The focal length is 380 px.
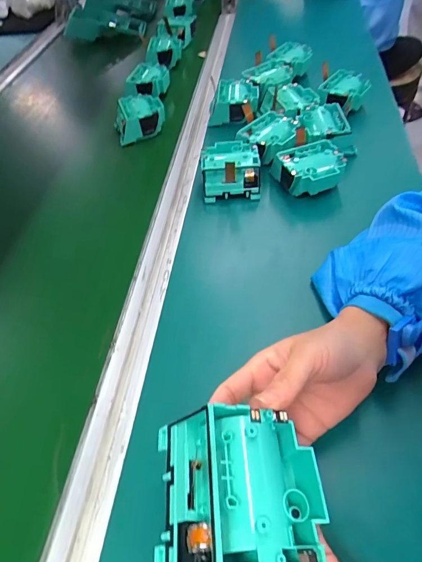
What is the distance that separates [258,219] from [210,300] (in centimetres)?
12.1

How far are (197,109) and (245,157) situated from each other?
0.736 ft

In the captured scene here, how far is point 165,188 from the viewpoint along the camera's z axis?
0.518 meters

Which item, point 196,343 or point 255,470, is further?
point 196,343

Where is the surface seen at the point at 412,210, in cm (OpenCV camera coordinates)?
(17.9, -6.3, 33.4)

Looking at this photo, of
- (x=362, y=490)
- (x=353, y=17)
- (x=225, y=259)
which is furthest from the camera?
(x=353, y=17)

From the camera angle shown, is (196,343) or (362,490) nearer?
(362,490)

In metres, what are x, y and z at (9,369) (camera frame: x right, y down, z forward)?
(-0.602, 0.264, 1.118)

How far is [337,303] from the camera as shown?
13.63 inches

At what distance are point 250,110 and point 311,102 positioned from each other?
3.56 inches

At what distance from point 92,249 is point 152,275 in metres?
0.841

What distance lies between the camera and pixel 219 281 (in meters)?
0.479

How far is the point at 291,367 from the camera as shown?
0.235 meters

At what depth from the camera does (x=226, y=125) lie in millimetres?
591

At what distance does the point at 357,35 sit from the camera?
1.001 meters

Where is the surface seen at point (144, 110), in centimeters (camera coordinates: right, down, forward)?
(-10.2, -26.1, 57.5)

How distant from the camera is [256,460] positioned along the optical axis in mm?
194

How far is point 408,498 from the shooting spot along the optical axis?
0.299 meters

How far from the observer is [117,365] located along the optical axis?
0.351 meters

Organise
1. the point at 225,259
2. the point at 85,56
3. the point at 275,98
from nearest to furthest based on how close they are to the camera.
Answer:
the point at 225,259 → the point at 275,98 → the point at 85,56

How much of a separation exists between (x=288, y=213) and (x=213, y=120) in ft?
0.716

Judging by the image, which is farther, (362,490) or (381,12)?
(381,12)

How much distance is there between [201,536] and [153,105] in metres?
0.583
